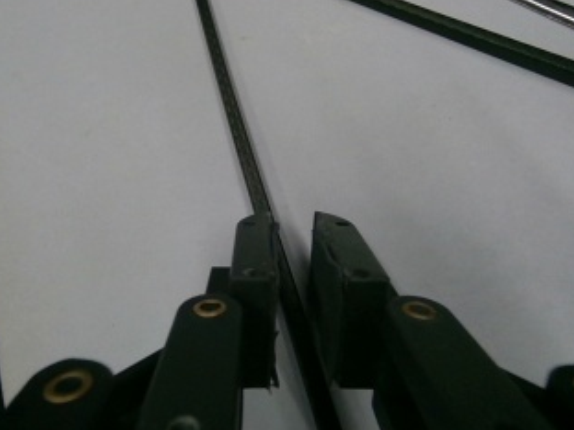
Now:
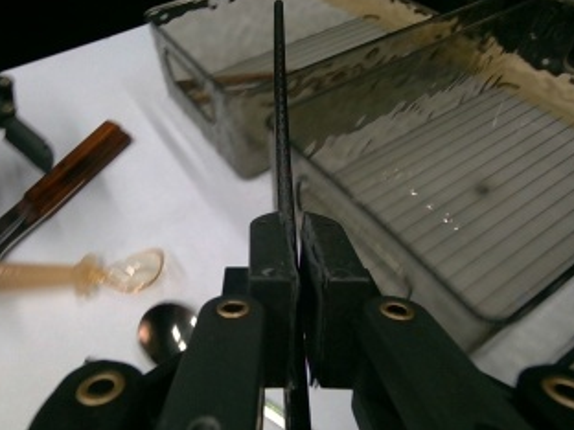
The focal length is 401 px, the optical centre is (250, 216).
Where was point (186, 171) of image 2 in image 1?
out of view
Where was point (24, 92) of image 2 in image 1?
out of view
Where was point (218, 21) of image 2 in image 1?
out of view
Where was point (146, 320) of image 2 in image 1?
out of view
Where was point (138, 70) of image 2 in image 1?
out of view
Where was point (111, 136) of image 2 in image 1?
out of view
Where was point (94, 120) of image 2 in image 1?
out of view
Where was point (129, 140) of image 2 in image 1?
out of view
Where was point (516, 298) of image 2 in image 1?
out of view
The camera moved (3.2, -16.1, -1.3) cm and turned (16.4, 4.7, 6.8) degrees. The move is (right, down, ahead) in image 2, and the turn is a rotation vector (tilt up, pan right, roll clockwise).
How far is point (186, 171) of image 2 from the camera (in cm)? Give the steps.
Same point in image 1: out of view, so can't triangulate
Depth ≈ 31.3 cm
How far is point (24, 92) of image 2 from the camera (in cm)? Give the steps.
Same point in image 1: out of view, so can't triangulate
Depth ≈ 40.7 cm
